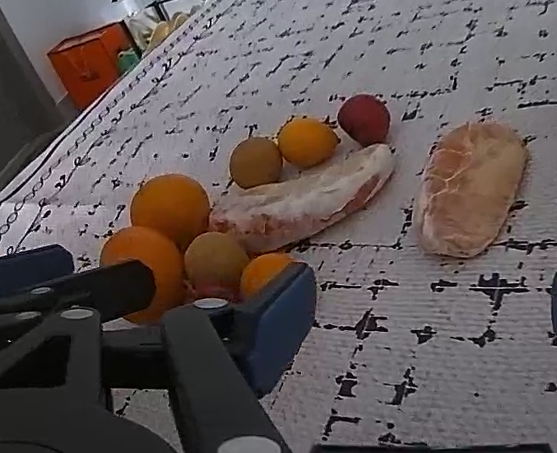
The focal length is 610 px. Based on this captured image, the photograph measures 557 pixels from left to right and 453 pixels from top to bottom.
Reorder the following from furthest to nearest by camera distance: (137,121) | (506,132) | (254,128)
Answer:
1. (137,121)
2. (254,128)
3. (506,132)

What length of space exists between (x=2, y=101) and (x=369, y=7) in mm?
2600

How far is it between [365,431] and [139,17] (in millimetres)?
2137

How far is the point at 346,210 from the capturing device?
9.81 inches

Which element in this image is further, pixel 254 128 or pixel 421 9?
pixel 421 9

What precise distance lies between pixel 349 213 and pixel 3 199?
0.305m

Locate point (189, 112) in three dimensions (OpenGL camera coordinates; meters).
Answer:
(-0.059, 0.072, -0.394)

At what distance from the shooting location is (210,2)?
58.9 centimetres

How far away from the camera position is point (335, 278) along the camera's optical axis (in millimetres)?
233

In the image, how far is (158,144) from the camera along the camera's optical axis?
1.234ft

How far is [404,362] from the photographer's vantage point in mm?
191

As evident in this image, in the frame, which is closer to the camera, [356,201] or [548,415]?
[548,415]

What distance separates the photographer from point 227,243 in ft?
0.814

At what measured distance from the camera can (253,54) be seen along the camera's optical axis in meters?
0.432

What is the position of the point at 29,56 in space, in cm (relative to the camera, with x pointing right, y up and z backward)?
(-120.5, 72.7, -264.5)

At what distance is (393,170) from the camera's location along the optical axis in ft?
0.870

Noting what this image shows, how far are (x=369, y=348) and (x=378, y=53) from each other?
19.6 cm

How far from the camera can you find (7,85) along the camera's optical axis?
2605 mm

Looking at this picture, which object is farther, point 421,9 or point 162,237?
point 421,9

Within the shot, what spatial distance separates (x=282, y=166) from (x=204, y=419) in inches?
9.20

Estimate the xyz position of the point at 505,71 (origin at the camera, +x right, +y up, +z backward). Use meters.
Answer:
(0.109, 0.075, -0.276)

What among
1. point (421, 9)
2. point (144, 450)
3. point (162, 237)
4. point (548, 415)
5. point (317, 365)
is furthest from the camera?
point (421, 9)

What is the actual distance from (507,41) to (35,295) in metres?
0.252
